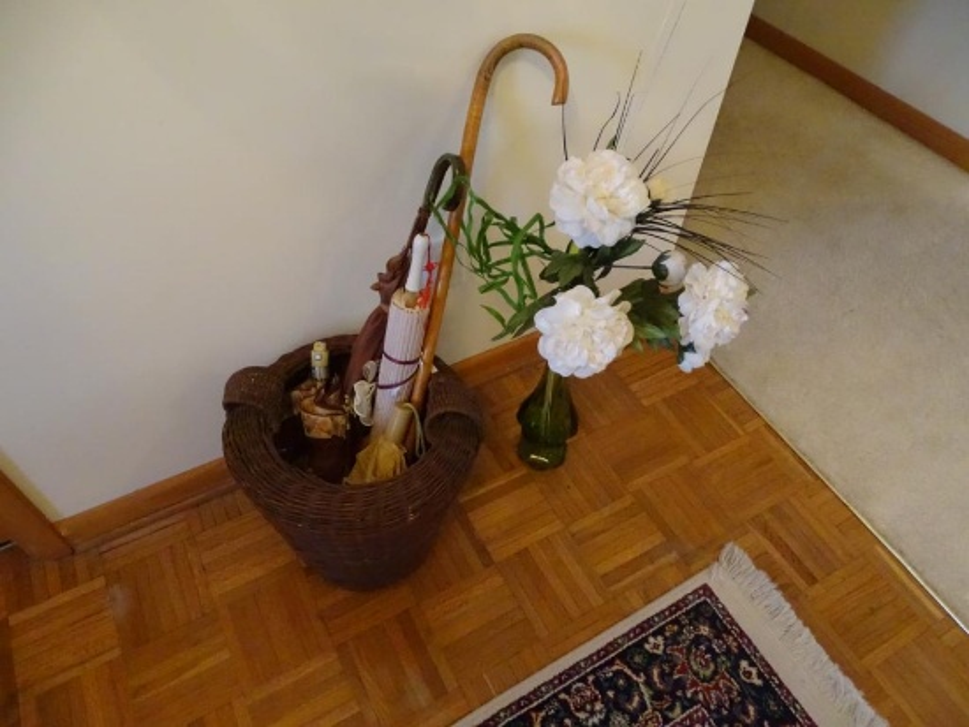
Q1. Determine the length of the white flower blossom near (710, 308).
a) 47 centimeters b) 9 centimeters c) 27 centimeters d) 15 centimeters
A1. d) 15 centimeters

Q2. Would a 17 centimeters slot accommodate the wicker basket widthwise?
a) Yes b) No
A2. b) No

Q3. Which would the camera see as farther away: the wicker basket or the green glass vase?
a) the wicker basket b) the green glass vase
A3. b) the green glass vase

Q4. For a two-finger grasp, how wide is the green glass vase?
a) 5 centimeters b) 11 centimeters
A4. b) 11 centimeters

